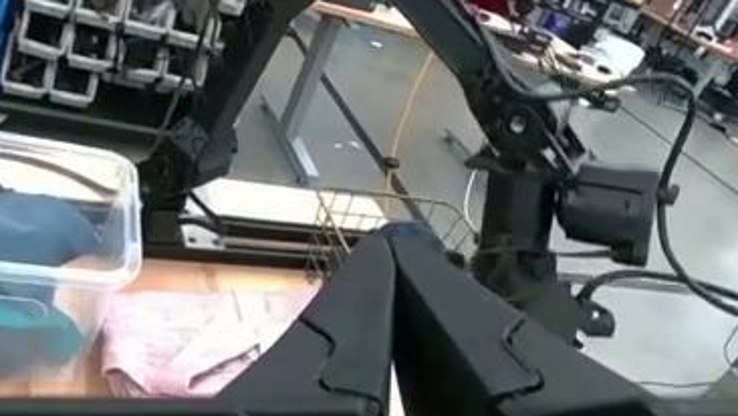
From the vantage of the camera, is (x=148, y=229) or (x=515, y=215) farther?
(x=148, y=229)

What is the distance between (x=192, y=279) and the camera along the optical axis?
0.742m

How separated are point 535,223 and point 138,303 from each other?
0.382 metres

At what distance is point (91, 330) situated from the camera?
1.778 feet

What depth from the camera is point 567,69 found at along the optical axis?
2.966m

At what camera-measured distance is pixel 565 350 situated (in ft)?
0.224

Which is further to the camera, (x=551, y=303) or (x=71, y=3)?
(x=71, y=3)

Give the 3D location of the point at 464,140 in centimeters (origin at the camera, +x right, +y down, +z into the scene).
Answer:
(54.9, -39.9, 382.4)

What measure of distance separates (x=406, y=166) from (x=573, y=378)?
3.167 m

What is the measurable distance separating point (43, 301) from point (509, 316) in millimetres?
511

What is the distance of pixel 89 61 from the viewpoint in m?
2.143

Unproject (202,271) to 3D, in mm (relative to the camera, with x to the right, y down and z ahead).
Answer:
(-196, 74, 761)

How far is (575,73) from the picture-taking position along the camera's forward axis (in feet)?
9.717

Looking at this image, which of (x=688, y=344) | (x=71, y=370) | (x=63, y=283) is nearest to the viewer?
(x=63, y=283)

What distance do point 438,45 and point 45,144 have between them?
369mm

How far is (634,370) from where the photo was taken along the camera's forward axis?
2.636 meters

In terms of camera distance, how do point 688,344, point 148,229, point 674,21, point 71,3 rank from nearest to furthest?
point 148,229, point 71,3, point 688,344, point 674,21

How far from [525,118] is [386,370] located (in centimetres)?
48.0

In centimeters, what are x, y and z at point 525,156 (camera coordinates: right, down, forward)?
(12.5, -4.3, 53.7)

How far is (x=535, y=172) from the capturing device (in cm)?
54.2

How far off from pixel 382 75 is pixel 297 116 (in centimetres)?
144.6

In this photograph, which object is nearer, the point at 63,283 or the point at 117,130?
the point at 63,283

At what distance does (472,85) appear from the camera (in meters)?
0.535
